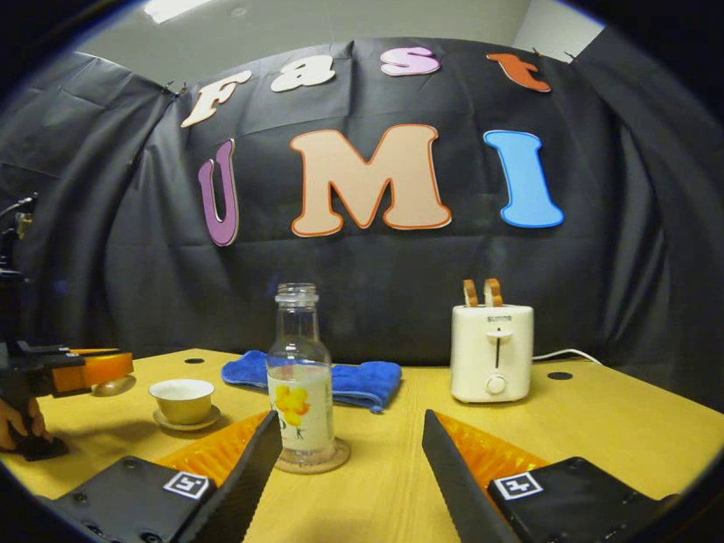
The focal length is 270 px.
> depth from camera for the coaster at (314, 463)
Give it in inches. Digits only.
7.1
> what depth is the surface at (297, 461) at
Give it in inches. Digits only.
7.1
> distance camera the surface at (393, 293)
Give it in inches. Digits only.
22.8
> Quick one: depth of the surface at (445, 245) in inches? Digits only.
21.5
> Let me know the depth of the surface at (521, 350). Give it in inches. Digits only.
11.6
